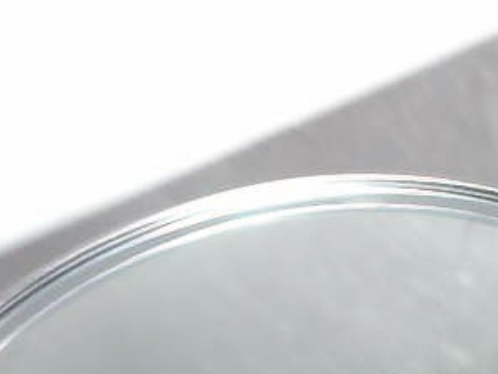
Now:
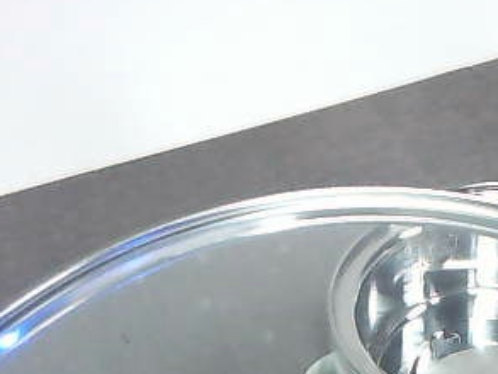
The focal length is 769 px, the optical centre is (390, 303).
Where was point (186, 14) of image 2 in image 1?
out of view
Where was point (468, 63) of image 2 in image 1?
[288, 121]
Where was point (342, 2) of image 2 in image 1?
[104, 71]
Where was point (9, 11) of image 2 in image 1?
out of view
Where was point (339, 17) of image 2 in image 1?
[103, 91]
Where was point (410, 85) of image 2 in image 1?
[218, 161]
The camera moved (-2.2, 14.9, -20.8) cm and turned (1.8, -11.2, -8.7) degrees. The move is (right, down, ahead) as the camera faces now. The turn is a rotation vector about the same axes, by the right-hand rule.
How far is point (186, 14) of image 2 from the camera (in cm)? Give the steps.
Same point in image 1: out of view, so can't triangulate
Estimated depth ≈ 82.1 cm
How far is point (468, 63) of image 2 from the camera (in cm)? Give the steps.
Same point in image 1: (288, 121)
Lens distortion: small
Corrected for the turn = (288, 121) rotated by (-1.8, 11.2, 8.7) degrees = (465, 145)
Disparity in y = 145 − 63 = 82 px
Pixels from centre = 145 − 303 = -158 px
Depth = (focal length × move down − pixels from centre × move ahead) ÷ disparity = (769 × 14.9 − (-158) × (-20.8)) ÷ 82 = (11458.1 − 3286.4) ÷ 82 = 8171.7 ÷ 82 = 99.7 cm
